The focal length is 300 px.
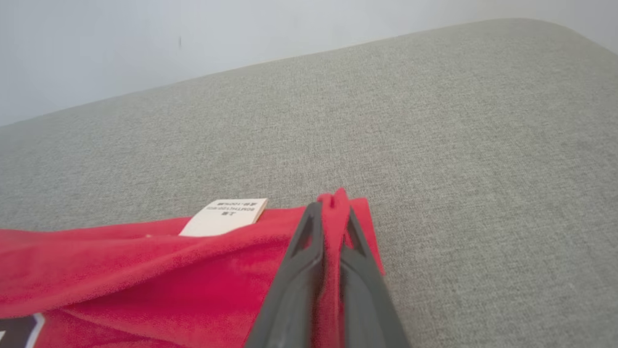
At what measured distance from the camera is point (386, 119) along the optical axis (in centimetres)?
20.5

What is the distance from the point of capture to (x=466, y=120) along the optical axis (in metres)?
0.188

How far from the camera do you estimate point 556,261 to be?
11.1cm

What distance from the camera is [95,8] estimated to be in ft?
1.536

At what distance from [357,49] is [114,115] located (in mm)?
247

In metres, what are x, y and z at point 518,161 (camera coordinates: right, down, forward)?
(0.114, -0.007, 0.154)

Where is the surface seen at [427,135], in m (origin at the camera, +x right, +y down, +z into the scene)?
(0.073, -0.024, 0.183)

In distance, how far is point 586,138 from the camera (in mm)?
158

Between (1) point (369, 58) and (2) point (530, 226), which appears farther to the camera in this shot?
(1) point (369, 58)

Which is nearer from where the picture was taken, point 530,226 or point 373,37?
point 530,226

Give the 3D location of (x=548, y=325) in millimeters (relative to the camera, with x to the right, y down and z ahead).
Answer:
(87, 55, 96)

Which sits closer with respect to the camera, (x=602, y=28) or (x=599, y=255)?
(x=599, y=255)

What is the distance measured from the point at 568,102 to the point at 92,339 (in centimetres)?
30.4

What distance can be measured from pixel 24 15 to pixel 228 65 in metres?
0.287

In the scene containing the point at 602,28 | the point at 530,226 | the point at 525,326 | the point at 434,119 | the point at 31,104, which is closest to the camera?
the point at 525,326

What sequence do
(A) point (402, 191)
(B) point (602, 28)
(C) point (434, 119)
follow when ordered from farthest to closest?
(B) point (602, 28) → (C) point (434, 119) → (A) point (402, 191)

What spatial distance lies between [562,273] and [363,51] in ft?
0.865

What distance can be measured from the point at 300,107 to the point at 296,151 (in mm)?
56

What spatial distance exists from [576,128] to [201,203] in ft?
0.737

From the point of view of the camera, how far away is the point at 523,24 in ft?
1.005

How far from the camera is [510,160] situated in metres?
0.156

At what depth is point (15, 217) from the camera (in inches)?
8.29

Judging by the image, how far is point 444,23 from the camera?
466 mm
